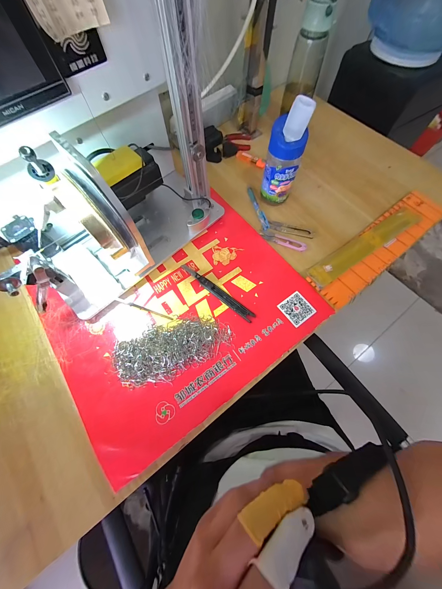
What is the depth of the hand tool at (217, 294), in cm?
40.2
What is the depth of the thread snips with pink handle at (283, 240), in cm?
45.1
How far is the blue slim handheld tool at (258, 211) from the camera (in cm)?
47.9
